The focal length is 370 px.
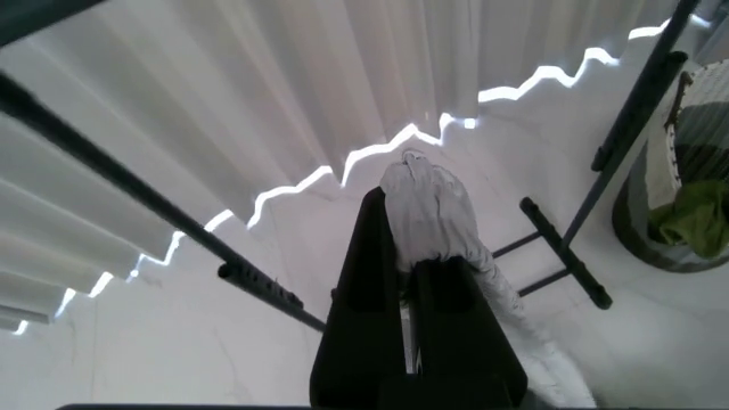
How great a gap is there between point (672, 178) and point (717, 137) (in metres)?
0.486

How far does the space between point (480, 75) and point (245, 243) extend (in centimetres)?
110.0

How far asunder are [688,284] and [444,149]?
2.837 ft

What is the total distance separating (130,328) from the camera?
141.2 centimetres

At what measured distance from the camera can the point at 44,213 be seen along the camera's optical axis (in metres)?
1.171

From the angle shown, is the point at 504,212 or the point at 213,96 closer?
the point at 213,96

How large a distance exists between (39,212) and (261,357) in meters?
0.859

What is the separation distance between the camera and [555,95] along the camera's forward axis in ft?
4.821

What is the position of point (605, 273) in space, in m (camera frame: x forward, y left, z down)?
(1.108, -0.729, 0.203)

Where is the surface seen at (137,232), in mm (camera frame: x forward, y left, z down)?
(1402, 880, 100)

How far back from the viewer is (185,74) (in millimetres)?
1003

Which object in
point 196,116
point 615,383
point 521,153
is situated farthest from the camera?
point 521,153

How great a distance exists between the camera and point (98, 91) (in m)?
0.915

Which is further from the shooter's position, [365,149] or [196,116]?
[365,149]

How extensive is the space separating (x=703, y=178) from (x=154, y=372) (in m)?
1.925

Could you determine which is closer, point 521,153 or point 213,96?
point 213,96

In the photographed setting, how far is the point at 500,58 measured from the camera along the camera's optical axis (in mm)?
1335

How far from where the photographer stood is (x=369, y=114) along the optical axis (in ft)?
4.445

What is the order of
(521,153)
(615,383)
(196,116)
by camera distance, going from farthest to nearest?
(521,153), (196,116), (615,383)

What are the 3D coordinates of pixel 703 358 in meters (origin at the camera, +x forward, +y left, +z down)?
(0.957, -0.886, 0.397)

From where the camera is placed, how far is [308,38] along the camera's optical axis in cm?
103.2

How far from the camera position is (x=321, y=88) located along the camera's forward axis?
1.189m

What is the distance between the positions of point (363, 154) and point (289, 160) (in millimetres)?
310
